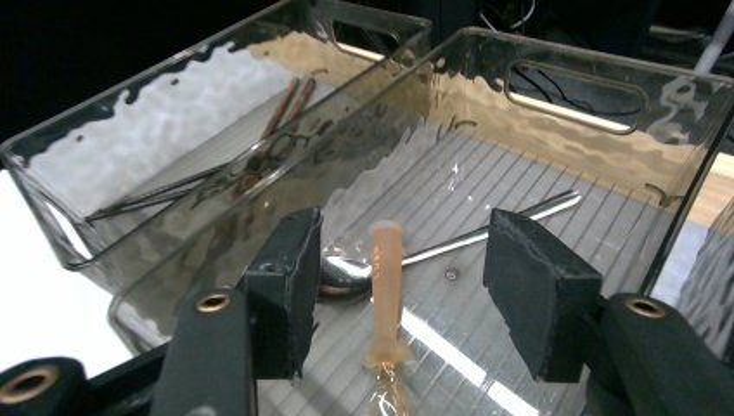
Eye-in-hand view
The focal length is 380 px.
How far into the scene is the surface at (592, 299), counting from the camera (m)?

0.068

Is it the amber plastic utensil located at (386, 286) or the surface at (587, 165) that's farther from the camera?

surface at (587, 165)

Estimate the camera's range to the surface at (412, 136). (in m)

0.262

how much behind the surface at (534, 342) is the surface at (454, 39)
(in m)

0.167

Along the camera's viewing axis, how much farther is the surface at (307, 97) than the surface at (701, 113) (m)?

0.164

